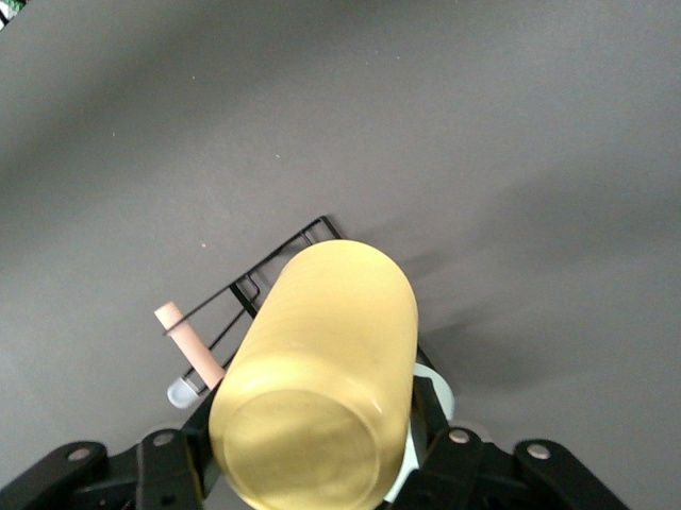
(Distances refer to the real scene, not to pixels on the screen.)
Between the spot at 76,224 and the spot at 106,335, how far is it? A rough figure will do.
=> 140 millimetres.
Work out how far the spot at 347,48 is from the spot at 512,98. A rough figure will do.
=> 147 millimetres.
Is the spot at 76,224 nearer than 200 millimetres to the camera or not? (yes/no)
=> No.
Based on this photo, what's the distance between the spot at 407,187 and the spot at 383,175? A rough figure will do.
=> 24 millimetres.
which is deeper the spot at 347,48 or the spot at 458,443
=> The spot at 347,48.
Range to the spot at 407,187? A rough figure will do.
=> 379 millimetres.
